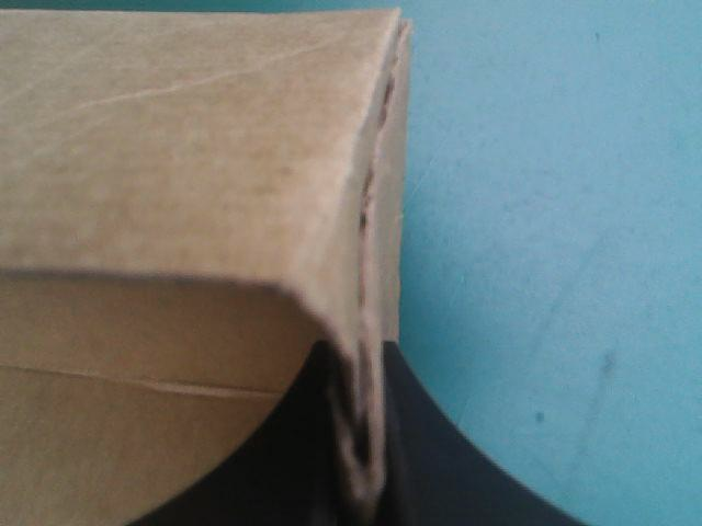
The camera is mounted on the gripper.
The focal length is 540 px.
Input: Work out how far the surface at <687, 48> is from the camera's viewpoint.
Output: Maybe 24.6cm.
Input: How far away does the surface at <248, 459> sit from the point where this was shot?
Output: It's 7.4cm away.
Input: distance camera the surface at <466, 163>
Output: About 25.4cm from the camera.
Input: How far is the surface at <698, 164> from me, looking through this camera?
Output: It's roughly 24.2cm from the lens.
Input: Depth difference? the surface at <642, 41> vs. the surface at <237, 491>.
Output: The gap is 18.3cm.
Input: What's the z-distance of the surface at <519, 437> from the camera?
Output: The depth is 24.3cm.
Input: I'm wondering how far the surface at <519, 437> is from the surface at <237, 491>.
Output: I'd say 20.8cm.
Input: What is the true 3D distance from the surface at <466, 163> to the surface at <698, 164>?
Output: They're about 10.0cm apart.
